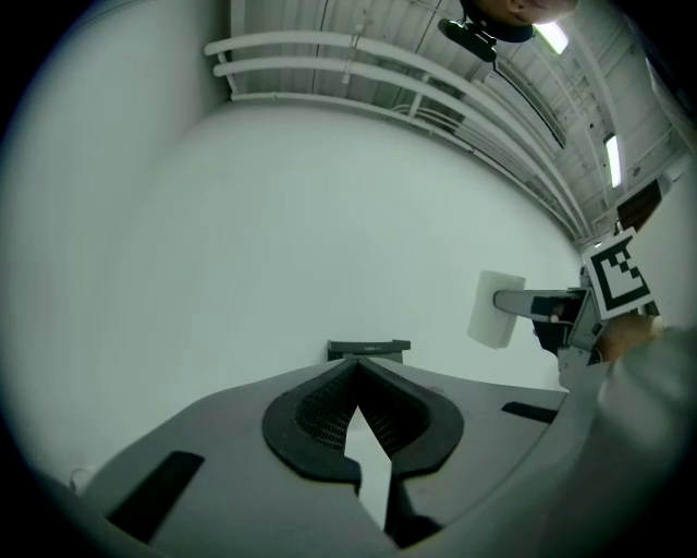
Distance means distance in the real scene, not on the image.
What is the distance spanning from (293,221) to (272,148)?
448 mm

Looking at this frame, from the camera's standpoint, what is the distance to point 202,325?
0.327m

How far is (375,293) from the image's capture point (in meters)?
0.456

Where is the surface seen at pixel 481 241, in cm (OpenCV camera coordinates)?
(63.3, -17.6, 65.6)

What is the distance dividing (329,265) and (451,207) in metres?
0.665

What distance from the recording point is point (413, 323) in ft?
1.478

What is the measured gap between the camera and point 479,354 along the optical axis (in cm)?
46.3

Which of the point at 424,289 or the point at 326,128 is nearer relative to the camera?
the point at 424,289

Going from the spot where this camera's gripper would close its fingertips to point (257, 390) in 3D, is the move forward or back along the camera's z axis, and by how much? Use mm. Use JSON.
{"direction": "back", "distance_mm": 48}

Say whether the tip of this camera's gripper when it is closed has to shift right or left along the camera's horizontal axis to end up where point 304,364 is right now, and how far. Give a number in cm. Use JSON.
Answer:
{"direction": "left", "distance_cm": 11.6}

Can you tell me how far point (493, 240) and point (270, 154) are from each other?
1.150m

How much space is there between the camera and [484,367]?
451 mm

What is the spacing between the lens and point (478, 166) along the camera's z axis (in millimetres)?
1007

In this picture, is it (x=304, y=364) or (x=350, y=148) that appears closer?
(x=304, y=364)

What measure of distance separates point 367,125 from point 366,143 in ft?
0.857

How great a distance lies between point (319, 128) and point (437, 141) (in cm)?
90.1

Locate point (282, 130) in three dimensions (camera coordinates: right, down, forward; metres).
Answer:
(-0.348, -0.767, 0.646)

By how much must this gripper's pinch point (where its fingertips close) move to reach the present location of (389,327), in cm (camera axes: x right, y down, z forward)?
(10.0, 8.2, 32.2)

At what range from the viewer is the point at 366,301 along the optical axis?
0.443 metres

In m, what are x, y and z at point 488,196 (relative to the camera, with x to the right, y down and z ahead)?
(0.937, -0.551, 0.850)

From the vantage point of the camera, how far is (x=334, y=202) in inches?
21.08

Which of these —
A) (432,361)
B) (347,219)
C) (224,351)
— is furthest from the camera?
(347,219)

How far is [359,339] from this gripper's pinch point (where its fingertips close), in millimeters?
311

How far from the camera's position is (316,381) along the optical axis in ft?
0.247

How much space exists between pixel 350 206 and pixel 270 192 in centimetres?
28.1

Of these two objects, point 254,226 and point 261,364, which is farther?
point 254,226

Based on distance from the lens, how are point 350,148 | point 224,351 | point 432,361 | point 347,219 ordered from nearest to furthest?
1. point 224,351
2. point 432,361
3. point 347,219
4. point 350,148
